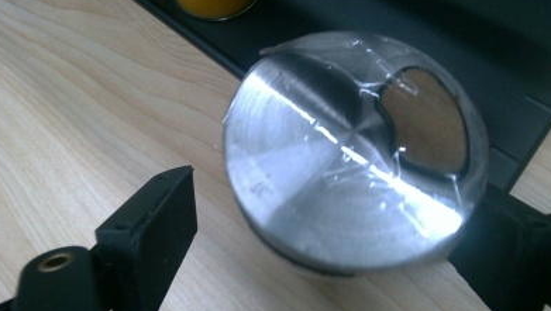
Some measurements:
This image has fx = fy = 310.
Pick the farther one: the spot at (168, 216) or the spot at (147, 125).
spot at (147, 125)
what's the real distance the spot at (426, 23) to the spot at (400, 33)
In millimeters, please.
21
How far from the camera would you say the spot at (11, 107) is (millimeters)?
208
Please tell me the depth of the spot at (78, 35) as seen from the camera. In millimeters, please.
228
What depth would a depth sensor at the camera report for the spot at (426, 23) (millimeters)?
214
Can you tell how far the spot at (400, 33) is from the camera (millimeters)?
212
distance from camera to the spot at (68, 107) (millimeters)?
206
